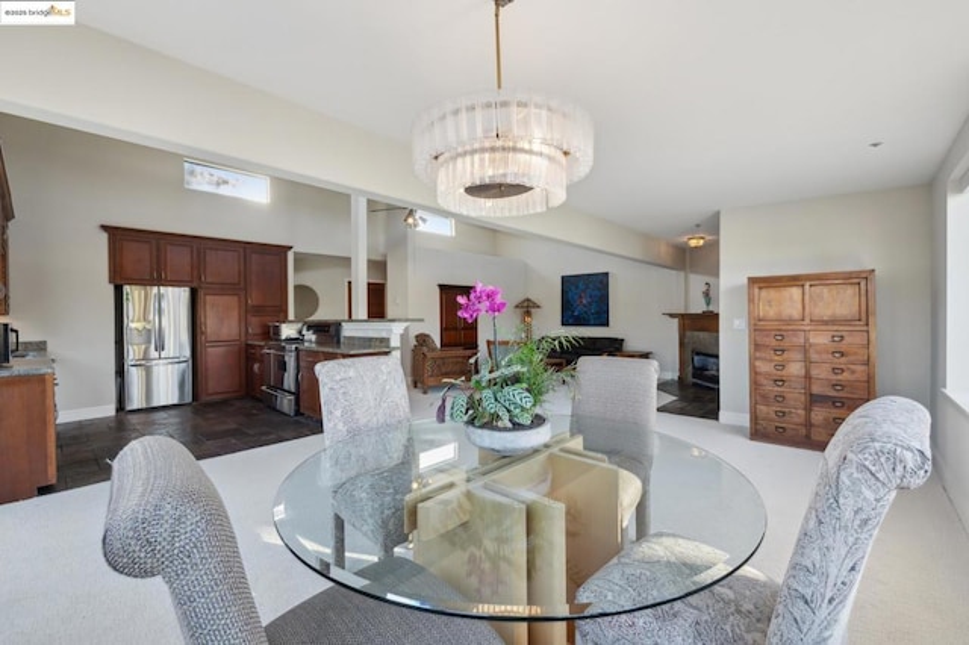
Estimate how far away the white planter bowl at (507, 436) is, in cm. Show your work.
Endpoints: (468, 439), (551, 429)
Real span ~ 31.7 cm
Apparent span = sqrt((551 - 468)**2 + (439 - 429)**2) = 84 px
Focal length ~ 440 px
Depth = focal length * real span / apparent span = 440 * 31.7 / 84 = 166.0 cm
